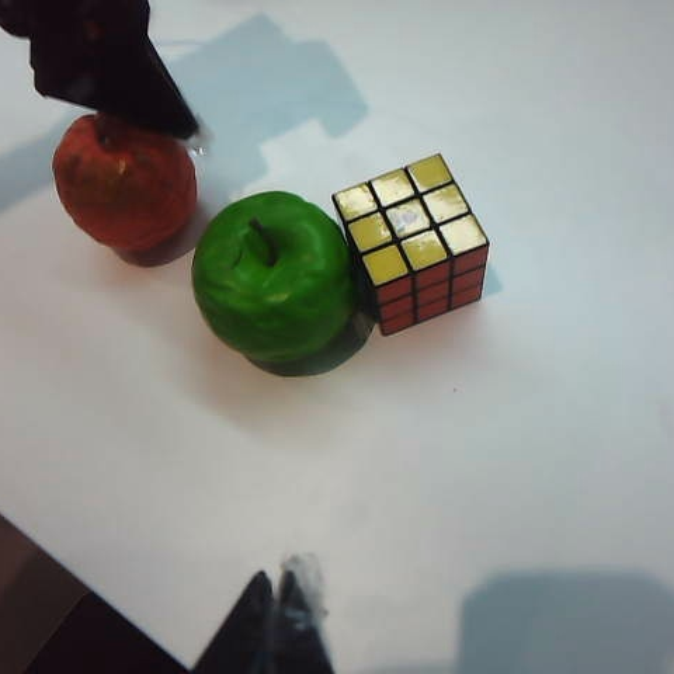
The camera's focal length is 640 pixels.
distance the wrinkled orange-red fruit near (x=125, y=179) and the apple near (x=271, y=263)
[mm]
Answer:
87 mm
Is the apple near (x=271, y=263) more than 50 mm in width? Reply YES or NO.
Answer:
YES
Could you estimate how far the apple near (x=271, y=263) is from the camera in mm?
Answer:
295 mm
